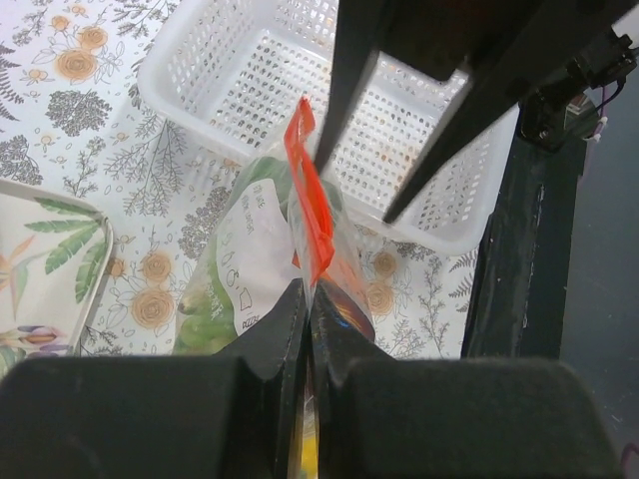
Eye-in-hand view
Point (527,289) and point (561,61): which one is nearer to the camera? Point (561,61) is nearer the lens.
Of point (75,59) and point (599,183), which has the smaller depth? It's point (75,59).
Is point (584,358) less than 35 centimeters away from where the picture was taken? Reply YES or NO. NO.
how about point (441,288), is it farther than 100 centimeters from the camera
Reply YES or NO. NO.
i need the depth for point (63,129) Roughly 41.2 centimeters.
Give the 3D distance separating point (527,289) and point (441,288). I get 12.3 centimeters.
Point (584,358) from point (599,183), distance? It comes to 26.4 centimeters.
